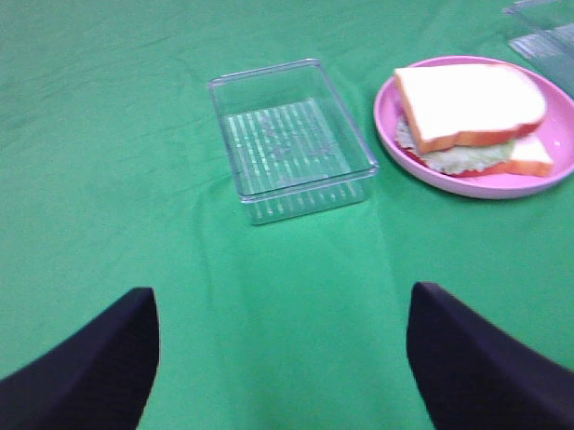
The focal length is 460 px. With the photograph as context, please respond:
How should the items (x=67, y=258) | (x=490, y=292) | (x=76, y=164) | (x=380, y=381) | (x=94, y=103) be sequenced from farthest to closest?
1. (x=94, y=103)
2. (x=76, y=164)
3. (x=67, y=258)
4. (x=490, y=292)
5. (x=380, y=381)

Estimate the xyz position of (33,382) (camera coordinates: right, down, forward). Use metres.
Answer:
(-0.041, 0.027, 0.075)

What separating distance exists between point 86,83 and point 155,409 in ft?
1.456

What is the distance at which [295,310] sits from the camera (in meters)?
0.388

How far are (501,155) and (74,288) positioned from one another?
1.377 feet

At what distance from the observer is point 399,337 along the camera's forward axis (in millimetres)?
371

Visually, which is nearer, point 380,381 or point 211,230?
point 380,381

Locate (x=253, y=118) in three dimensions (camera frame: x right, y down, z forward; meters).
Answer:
(-0.040, -0.115, 0.544)

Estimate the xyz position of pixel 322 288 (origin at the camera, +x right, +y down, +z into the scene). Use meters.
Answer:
(0.030, 0.063, 0.400)

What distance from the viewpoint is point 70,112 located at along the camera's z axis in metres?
0.566

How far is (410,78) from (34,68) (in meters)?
0.505

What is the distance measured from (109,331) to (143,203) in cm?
39.3

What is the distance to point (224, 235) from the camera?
1.438 ft

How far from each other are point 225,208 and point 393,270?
0.173m

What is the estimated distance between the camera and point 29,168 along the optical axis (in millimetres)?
507

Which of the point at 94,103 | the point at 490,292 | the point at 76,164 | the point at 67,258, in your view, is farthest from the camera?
the point at 94,103

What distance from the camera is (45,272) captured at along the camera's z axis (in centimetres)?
42.2

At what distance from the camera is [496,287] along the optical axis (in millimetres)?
395

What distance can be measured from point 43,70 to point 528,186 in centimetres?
61.7

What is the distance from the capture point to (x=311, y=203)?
436 millimetres

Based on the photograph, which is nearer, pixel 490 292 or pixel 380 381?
pixel 380 381

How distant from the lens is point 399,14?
67.9 cm

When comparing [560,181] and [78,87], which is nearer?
[560,181]
